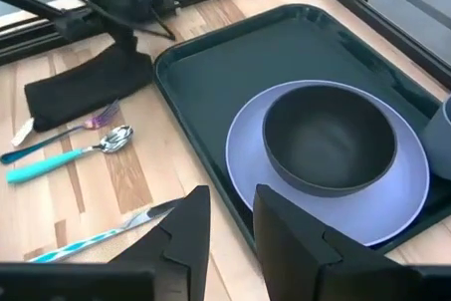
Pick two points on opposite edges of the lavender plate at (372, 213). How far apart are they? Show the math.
Actual span ≈ 24.7 cm
Edge pixels: (231, 125), (428, 188)
Apparent span = √((428 - 231)² + (188 - 125)²) = 207 px
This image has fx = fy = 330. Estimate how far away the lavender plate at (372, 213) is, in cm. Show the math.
Depth = focal length × actual span / apparent span = 330 × 24.7 / 207 = 39.4 cm
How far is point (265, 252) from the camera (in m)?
0.09
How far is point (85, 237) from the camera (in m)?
0.42
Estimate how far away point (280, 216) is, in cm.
8.0
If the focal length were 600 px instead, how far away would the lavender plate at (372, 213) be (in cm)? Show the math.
Depth = focal length × actual span / apparent span = 600 × 24.7 / 207 = 71.6 cm
